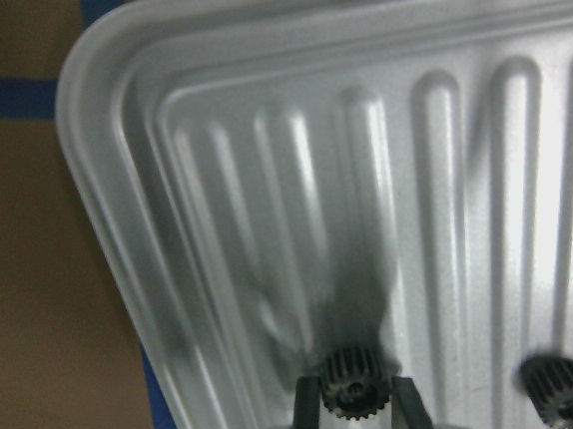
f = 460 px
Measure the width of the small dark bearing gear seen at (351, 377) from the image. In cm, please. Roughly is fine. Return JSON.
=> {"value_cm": 2}
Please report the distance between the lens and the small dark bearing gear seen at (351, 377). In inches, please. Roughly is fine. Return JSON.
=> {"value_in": 6}
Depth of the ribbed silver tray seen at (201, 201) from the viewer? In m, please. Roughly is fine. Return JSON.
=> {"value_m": 0.13}
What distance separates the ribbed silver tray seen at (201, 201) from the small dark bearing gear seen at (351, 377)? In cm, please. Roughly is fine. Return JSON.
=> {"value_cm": 7}
